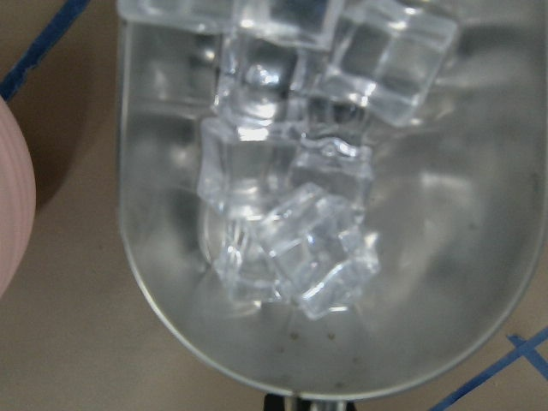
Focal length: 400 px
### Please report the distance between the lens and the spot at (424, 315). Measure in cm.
about 20.0 cm

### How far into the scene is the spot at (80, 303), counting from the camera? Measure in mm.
about 291 mm

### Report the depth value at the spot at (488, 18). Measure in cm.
about 21.6 cm

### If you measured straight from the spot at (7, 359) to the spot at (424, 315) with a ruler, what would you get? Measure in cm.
about 30.8 cm

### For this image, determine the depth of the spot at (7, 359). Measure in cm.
about 30.5 cm

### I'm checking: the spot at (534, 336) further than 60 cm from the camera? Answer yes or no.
no

